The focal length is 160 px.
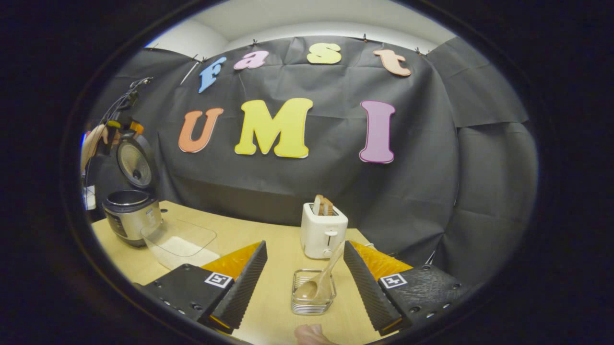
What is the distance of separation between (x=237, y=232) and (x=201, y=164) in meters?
0.451

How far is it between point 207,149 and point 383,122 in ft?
2.747

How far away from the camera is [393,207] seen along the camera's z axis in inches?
24.75

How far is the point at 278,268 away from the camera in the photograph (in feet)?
1.262

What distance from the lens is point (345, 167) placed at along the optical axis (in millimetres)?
613

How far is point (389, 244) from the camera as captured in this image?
2.032ft

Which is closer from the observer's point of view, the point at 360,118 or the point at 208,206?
the point at 360,118

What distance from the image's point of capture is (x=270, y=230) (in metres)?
0.648

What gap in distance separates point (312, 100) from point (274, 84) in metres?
0.240

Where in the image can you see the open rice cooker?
[130,215]

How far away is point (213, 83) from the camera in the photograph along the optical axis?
663mm

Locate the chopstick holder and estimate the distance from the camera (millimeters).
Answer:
(313, 298), 210 millimeters

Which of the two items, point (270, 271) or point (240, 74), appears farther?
point (240, 74)

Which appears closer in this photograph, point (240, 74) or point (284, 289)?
point (284, 289)

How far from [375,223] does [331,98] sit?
26.49 inches

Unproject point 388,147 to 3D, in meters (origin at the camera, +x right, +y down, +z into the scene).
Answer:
(0.353, -0.184, 0.564)

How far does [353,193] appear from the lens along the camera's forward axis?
0.648m

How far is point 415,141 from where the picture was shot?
55.2cm

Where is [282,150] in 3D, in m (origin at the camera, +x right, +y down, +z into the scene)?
(-0.083, -0.173, 0.636)
